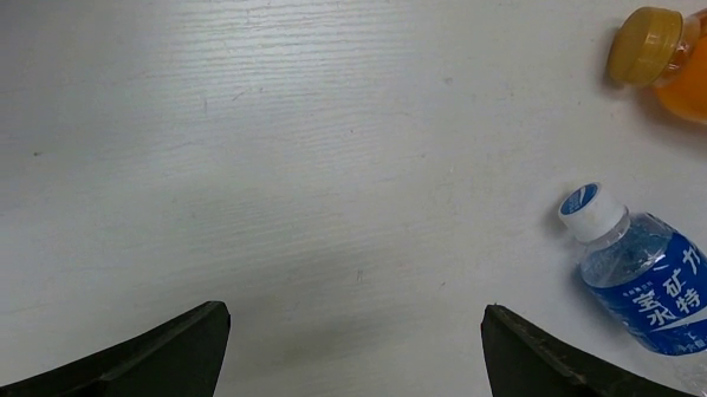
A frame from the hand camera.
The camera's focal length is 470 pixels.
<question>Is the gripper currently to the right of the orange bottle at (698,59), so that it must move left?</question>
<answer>no</answer>
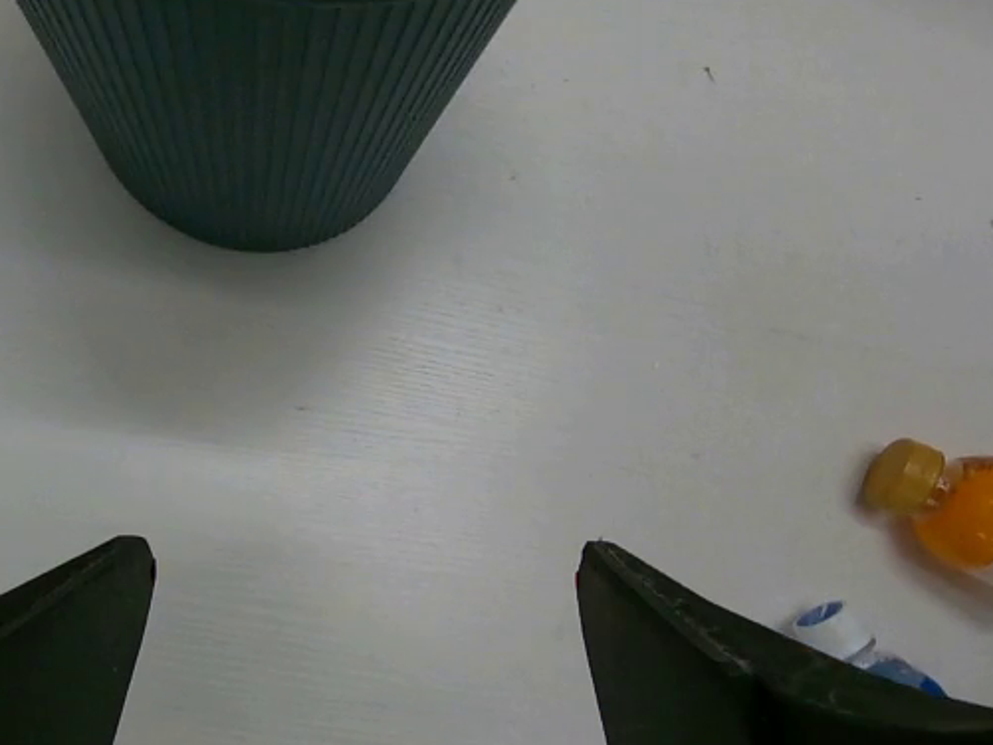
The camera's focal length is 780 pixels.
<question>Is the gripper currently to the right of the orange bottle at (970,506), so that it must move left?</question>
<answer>no</answer>
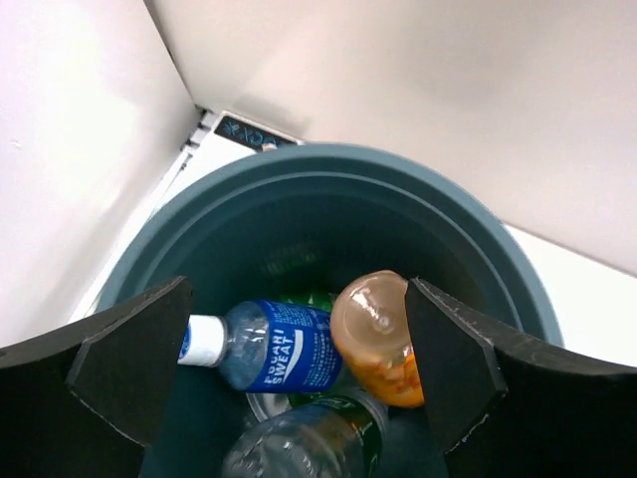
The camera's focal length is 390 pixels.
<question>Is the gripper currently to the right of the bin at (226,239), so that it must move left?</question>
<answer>yes</answer>
